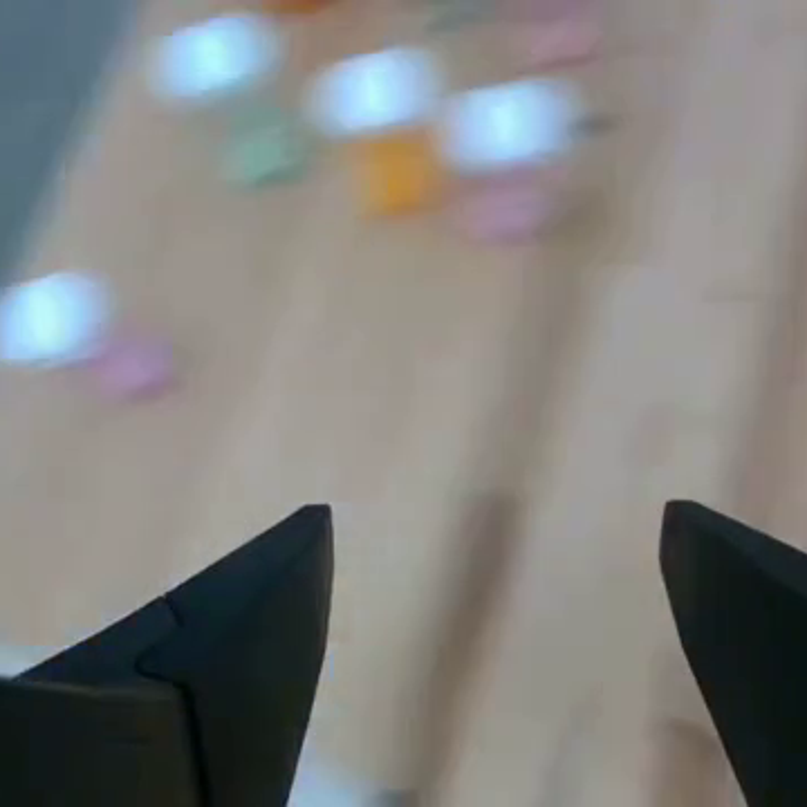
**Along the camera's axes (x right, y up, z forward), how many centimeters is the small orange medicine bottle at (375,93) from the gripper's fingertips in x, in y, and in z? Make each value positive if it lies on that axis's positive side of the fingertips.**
(-2.7, 11.6, 11.0)

